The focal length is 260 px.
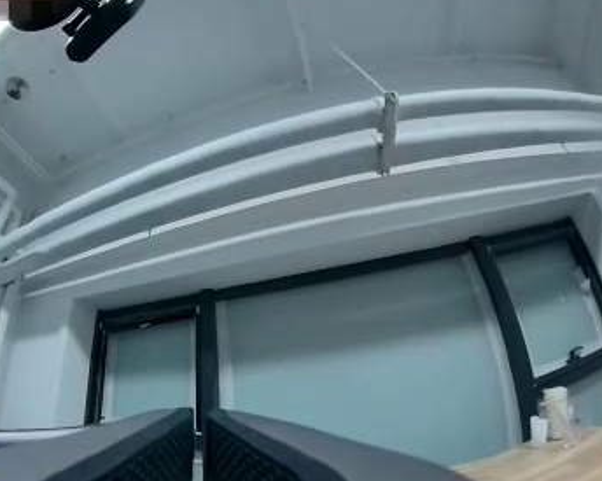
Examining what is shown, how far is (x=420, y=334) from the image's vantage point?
1.39 metres

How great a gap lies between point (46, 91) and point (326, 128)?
2.18 metres

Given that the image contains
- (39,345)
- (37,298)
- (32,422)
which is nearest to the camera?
(32,422)

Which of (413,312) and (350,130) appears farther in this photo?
(413,312)

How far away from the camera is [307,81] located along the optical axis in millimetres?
1896

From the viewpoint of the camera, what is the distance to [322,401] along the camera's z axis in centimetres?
123.4

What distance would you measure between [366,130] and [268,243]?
687 millimetres

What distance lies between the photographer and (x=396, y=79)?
1930 mm

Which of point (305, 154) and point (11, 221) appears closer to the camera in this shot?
point (305, 154)

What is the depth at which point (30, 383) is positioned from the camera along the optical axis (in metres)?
0.93

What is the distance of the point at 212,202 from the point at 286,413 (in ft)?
3.72

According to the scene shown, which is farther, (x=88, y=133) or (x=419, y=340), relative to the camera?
(x=88, y=133)

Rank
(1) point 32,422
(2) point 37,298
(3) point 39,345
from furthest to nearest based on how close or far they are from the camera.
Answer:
(2) point 37,298 → (3) point 39,345 → (1) point 32,422

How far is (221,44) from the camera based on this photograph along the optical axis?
166.4 cm

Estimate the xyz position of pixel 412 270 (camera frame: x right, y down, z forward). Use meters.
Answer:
(0.651, 0.157, 1.591)

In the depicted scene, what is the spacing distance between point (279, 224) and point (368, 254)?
20.16 inches

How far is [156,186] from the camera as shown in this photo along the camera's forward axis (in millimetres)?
1024

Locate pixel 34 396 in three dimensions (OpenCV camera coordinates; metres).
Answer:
(-1.601, 0.962, 0.886)

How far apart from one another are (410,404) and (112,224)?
1780 millimetres

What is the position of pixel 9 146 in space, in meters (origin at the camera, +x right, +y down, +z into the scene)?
(-2.404, -1.006, 1.368)

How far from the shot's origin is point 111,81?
154.9 cm

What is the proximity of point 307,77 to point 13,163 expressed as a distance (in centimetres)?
268.9

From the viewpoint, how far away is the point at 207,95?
190.9 centimetres
